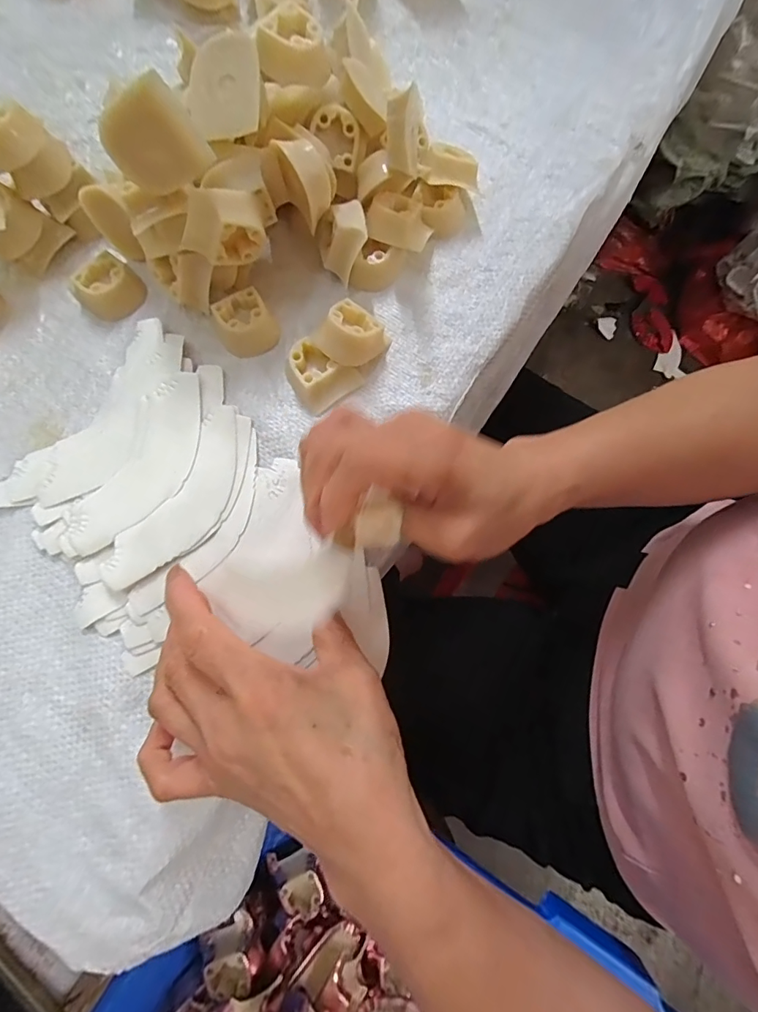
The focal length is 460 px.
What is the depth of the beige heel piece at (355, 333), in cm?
28.2
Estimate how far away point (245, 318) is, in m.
0.284
